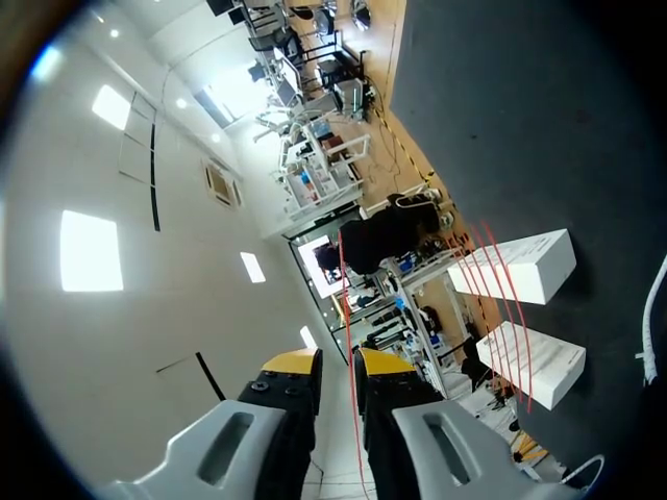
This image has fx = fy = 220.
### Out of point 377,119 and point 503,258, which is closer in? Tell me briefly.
Point 503,258, by the look of it.

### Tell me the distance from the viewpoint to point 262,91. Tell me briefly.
Estimated at 4.23m.

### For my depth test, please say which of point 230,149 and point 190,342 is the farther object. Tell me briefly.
Point 230,149 is more distant.

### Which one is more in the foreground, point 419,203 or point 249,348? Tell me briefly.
point 419,203

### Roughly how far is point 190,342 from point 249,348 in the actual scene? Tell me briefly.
About 1.04m.

